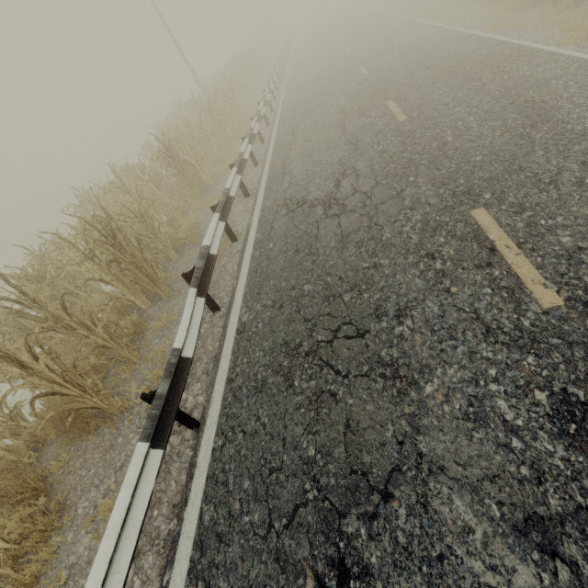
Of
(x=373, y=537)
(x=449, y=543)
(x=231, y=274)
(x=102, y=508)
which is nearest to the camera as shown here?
(x=449, y=543)

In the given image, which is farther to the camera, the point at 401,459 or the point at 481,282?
the point at 481,282

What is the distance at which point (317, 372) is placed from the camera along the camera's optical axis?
323 centimetres

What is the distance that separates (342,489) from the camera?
2404mm

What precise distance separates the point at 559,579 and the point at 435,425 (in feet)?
3.25

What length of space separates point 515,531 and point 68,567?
13.5ft

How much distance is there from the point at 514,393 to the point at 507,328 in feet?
2.12

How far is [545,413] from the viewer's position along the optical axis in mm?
2223

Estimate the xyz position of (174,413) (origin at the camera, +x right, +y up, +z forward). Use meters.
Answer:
(-1.18, -1.18, 2.89)

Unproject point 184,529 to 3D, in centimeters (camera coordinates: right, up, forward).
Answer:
(-101, -217, 271)

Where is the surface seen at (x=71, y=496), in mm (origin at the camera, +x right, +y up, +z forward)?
(-2709, -2463, 3574)

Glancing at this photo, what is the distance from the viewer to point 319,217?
5.39 meters

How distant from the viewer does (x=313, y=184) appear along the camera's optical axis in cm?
640

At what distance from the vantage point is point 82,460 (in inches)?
153

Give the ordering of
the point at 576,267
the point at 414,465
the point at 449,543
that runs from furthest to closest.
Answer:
the point at 576,267, the point at 414,465, the point at 449,543

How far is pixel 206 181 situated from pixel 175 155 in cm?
123

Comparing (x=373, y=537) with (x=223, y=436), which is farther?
(x=223, y=436)

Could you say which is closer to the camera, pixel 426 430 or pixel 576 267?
pixel 426 430

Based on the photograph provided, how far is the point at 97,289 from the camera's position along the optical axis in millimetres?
7184

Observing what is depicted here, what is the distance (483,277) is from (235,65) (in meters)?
20.9

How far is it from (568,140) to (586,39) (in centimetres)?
534

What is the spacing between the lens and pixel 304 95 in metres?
12.5

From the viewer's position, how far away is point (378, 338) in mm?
3201
